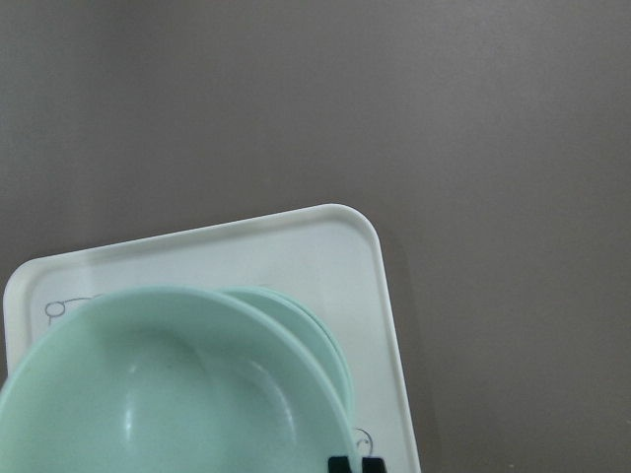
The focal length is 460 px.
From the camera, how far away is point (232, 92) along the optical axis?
1.179ft

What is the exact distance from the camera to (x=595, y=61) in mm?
313

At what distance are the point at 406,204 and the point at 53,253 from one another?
287 mm

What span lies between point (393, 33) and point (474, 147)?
0.347 ft

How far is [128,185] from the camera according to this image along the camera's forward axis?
0.37m

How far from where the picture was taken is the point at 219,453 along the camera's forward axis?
0.20 m

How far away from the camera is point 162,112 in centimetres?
36.9

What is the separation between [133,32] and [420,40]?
236 mm

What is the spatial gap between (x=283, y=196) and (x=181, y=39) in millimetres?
159

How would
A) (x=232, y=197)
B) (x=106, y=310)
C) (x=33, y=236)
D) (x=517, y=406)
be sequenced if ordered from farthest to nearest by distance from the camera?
1. (x=33, y=236)
2. (x=232, y=197)
3. (x=517, y=406)
4. (x=106, y=310)

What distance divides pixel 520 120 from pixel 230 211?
8.63 inches

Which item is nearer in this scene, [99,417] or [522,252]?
[99,417]

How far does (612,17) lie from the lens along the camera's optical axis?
0.31m

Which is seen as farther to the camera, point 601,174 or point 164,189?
point 164,189

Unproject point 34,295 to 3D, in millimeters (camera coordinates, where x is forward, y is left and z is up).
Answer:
(373, 232, -49)

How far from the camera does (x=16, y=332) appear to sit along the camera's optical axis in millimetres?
367

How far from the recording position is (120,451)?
0.646ft

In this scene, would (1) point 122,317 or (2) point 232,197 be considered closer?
(1) point 122,317

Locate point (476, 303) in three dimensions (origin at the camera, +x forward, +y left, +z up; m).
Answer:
(0.311, -0.109, -0.046)

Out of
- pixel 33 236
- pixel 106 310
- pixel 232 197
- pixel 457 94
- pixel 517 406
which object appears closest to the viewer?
pixel 106 310

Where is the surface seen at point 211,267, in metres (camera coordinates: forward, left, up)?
(0.346, 0.080, -0.025)

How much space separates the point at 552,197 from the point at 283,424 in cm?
23.1

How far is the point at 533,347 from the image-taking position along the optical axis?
30.2cm
